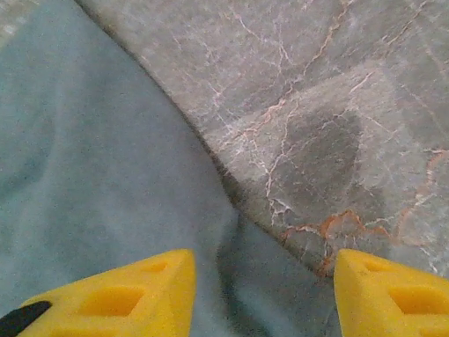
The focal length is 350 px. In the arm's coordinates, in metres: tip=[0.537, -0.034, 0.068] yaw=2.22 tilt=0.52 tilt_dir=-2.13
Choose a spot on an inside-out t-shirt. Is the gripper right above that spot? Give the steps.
Inside-out t-shirt: pixel (77, 183)
Spot straight below the gripper: (287, 227)
Gap right in the picture: about -0.096 m
Gap up in the picture: about 0.015 m
Picture right, in the arm's axes = (cos(yaw), sin(yaw)) = (cos(2.22), sin(2.22)) = (-0.605, 0.797)
Picture up, in the arm's axes = (-sin(yaw), cos(yaw)) = (-0.797, -0.605)
Move = gap right * picture right + gap up * picture up = -0.096 * (-0.605, 0.797) + 0.015 * (-0.797, -0.605) = (0.046, -0.086) m
Goal = tip + move = (0.537, -0.034) + (0.046, -0.086) = (0.583, -0.120) m
Length of the move = sqrt(0.046^2 + (-0.086)^2) = 0.098 m
Lined up (within 0.02 m)? 0.098 >= 0.02, so no
